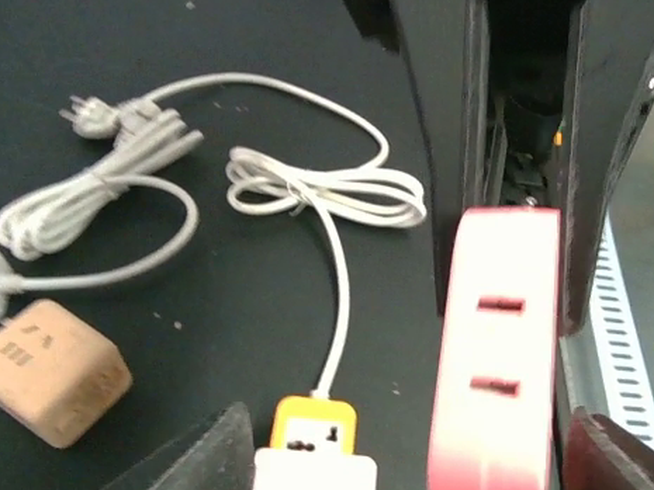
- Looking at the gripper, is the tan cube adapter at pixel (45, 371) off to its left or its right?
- left
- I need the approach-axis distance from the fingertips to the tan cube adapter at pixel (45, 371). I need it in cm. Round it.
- 17 centimetres
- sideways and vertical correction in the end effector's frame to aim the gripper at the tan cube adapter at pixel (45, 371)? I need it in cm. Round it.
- left by 20 centimetres and down by 12 centimetres
